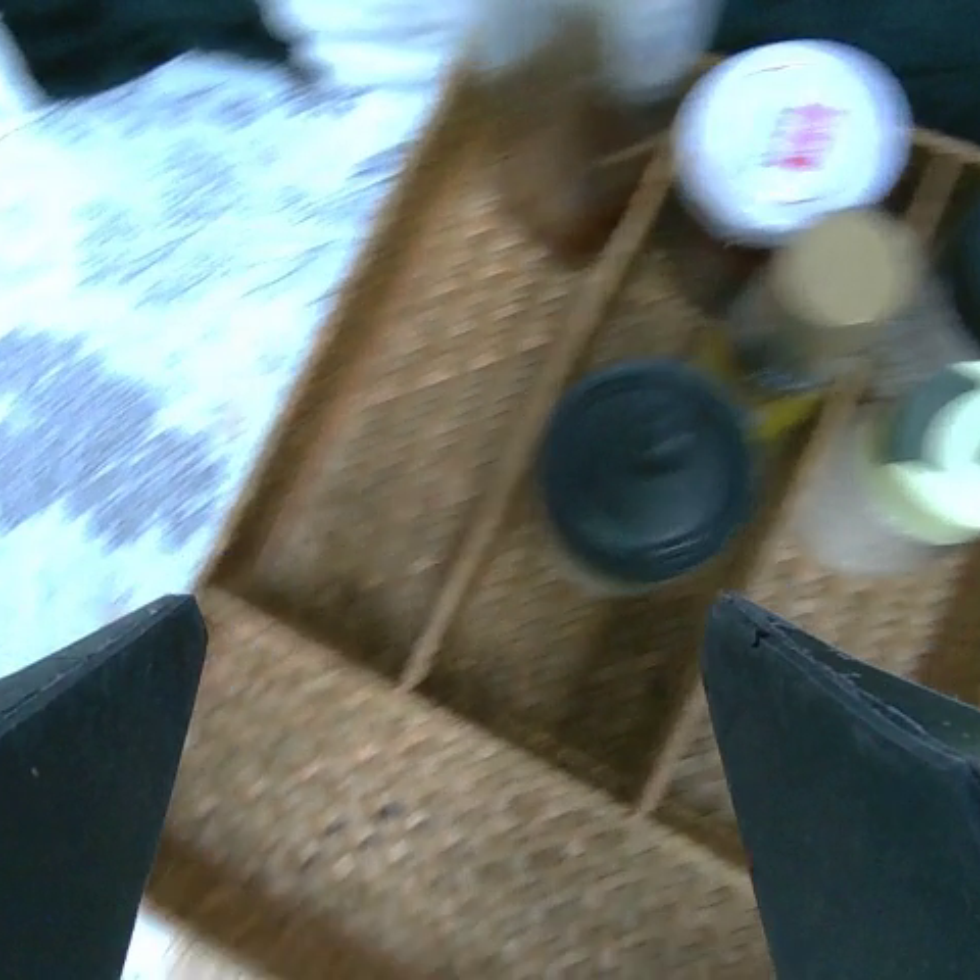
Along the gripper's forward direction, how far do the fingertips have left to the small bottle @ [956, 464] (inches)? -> 3.0 inches ahead.
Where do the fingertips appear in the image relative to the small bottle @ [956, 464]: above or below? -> In the image, the fingertips are below the small bottle @ [956, 464].
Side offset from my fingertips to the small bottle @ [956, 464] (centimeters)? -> That's 13.6 centimeters to the right.
